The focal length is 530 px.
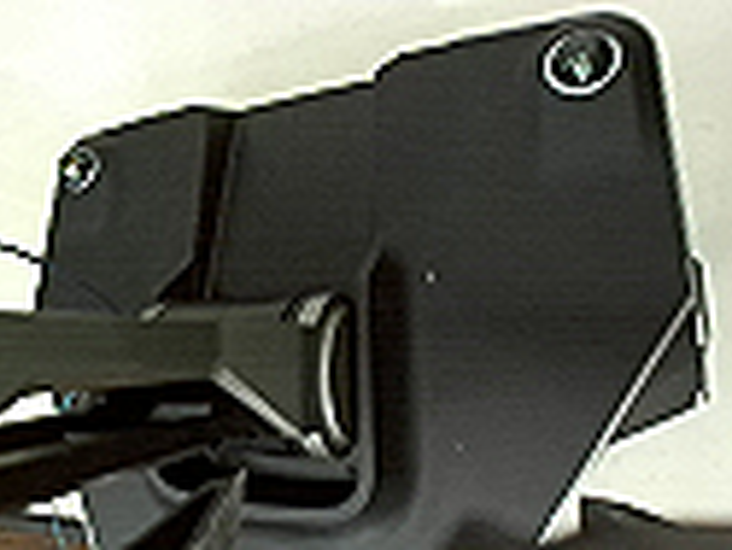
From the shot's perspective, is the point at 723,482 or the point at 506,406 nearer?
the point at 506,406

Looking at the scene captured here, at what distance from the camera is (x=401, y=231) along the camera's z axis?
443 millimetres

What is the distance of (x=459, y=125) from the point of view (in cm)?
45.0

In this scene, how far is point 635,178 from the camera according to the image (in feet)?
1.326

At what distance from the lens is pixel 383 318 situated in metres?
0.425

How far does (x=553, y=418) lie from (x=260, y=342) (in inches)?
8.49

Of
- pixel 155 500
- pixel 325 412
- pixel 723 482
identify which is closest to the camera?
pixel 325 412

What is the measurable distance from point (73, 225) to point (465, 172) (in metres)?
0.453

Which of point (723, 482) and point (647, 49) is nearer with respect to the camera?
point (647, 49)

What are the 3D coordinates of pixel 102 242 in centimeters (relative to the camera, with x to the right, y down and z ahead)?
(-29.5, -3.6, 57.3)

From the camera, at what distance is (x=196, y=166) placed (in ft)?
1.811

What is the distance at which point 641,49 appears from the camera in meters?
0.419

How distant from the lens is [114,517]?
0.490 meters

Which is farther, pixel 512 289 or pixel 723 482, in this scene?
pixel 723 482

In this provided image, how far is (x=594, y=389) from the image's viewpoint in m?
0.380

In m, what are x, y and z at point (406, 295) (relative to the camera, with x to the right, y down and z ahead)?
(0.033, 0.017, 0.427)

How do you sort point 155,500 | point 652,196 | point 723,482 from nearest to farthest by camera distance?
point 652,196, point 155,500, point 723,482

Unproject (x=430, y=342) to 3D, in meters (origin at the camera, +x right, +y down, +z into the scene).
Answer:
(0.050, 0.052, 0.415)

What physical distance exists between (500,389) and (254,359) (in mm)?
189

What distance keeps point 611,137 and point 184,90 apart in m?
0.744

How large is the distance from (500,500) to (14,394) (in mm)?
320

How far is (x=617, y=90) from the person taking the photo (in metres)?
0.417

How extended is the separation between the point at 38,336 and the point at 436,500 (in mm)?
301
